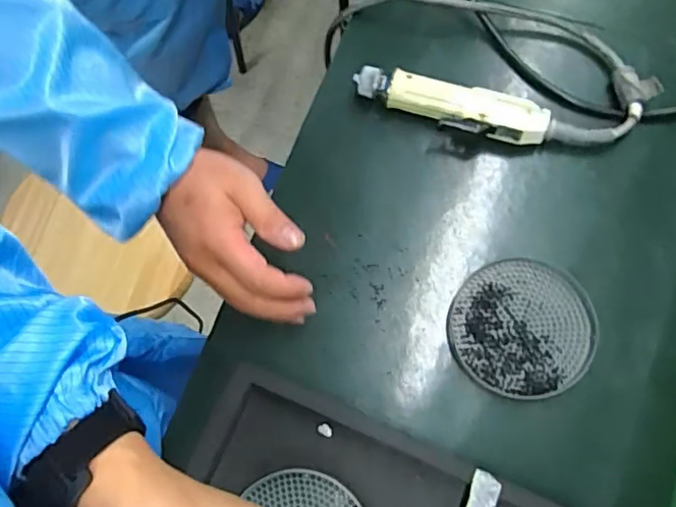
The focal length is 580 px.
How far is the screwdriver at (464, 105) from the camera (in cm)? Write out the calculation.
Edge pixels: (352, 77), (549, 130)
True size across the view ≈ 18.3 cm
Apparent size = √((549 - 352)² + (130 - 77)²) = 204 px
Depth = focal length · true size / apparent size = 580 · 18.3 / 204 = 52.0 cm
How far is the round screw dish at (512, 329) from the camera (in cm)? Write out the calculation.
Edge pixels: (445, 328), (596, 328)
True size across the view ≈ 12.5 cm
Apparent size = 596 - 445 = 151 px
Depth = focal length · true size / apparent size = 580 · 12.5 / 151 = 48.0 cm
